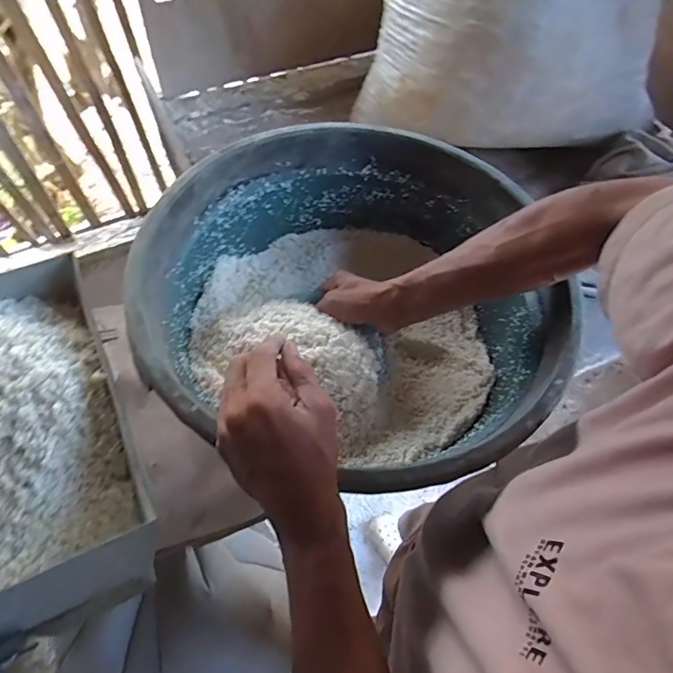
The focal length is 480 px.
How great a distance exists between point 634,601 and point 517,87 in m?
0.666

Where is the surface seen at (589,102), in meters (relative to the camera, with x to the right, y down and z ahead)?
(0.370, -0.343, 0.703)

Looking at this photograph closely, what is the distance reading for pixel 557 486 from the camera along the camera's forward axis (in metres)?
0.304

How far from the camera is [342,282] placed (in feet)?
1.792

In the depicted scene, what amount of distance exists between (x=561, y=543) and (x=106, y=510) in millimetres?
294

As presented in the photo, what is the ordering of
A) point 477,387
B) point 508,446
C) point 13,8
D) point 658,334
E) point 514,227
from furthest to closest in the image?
point 13,8
point 477,387
point 514,227
point 508,446
point 658,334

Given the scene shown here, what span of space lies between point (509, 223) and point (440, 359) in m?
0.202

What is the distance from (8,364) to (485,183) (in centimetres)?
49.8

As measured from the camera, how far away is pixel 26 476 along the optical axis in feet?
1.035

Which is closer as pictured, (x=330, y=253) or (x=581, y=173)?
(x=330, y=253)

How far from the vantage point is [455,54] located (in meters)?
0.668

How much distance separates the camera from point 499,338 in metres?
0.569

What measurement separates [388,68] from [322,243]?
324 millimetres

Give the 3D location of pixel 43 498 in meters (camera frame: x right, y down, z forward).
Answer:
(-0.193, 0.106, 0.316)

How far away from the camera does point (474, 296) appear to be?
48.0 cm

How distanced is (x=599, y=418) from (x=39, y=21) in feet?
4.247

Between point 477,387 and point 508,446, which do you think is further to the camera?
point 477,387

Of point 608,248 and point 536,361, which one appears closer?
point 608,248

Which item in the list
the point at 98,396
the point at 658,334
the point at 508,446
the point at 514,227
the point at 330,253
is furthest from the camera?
the point at 330,253

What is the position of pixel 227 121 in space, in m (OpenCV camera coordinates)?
(-0.198, -0.391, 0.875)

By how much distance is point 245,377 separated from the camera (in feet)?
1.103

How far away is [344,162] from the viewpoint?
0.610 meters

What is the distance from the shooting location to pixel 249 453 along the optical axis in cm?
32.4
